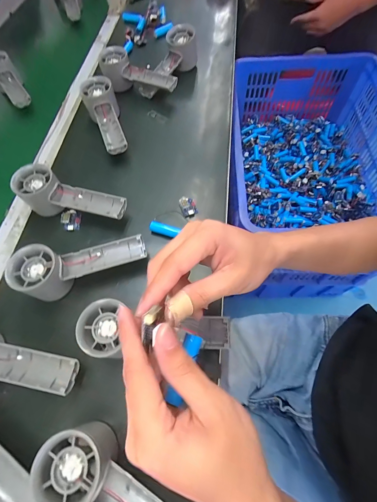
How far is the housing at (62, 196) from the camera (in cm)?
36.6
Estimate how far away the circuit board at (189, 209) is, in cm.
37.7
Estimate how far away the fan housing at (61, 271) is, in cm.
31.6
